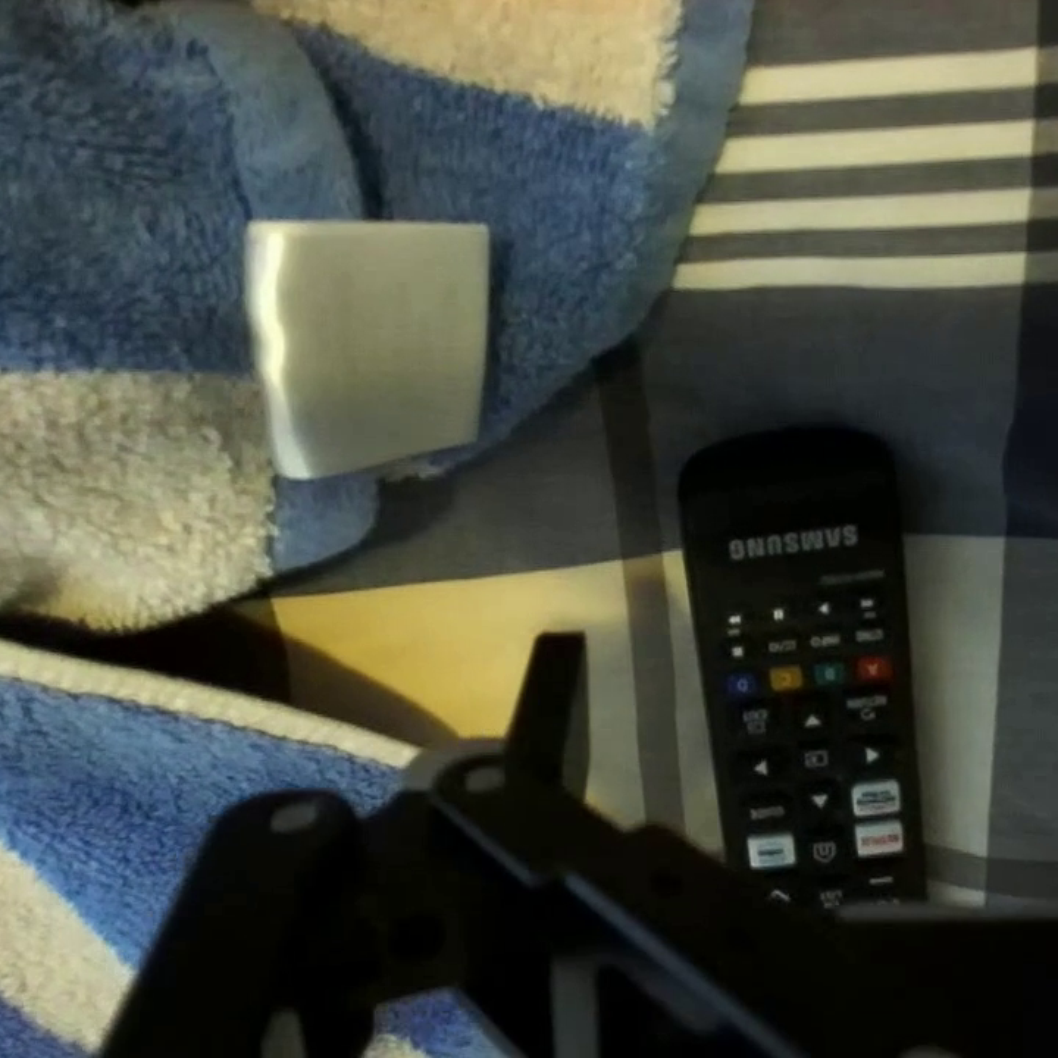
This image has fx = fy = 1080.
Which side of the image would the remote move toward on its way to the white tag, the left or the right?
Left
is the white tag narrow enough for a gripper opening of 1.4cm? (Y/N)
N
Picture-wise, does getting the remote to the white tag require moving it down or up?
Up
